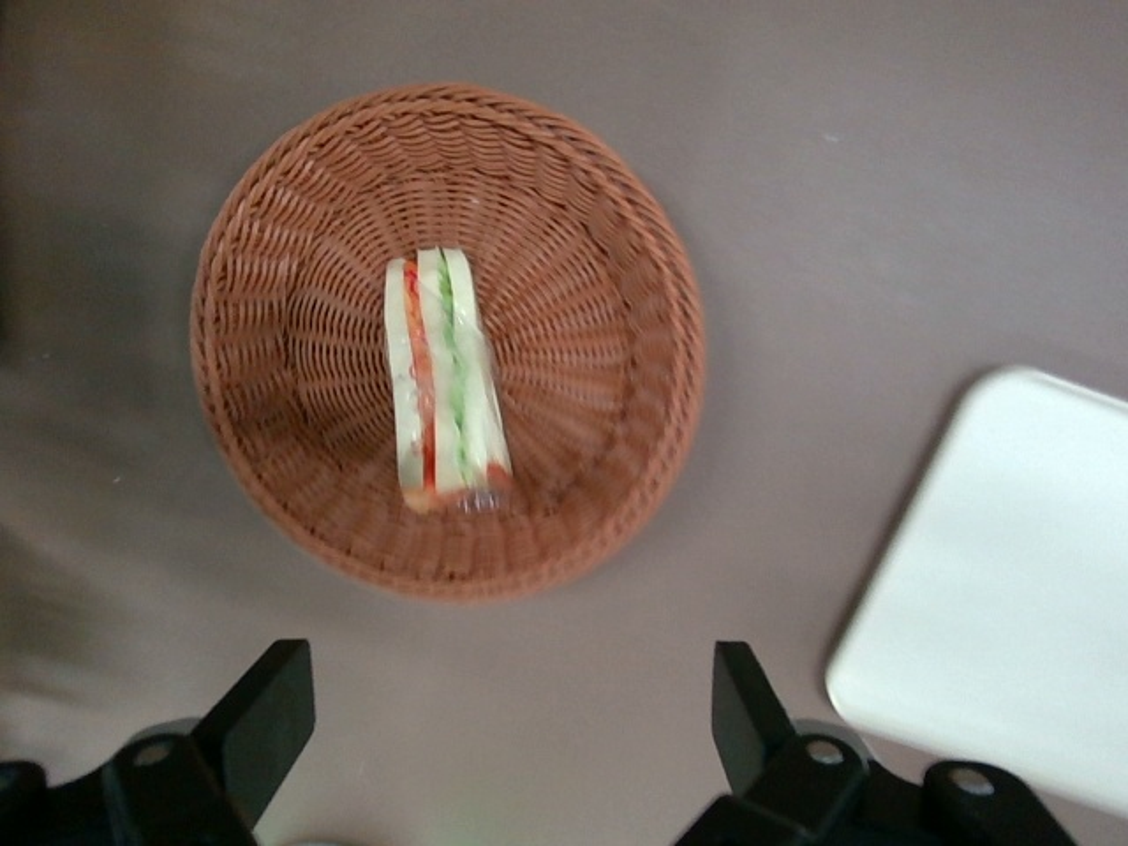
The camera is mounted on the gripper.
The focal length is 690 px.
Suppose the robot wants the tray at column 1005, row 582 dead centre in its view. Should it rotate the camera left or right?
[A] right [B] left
[A]
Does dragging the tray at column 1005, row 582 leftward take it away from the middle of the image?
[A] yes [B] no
[B]
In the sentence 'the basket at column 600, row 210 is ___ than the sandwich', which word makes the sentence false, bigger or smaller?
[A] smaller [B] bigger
[A]
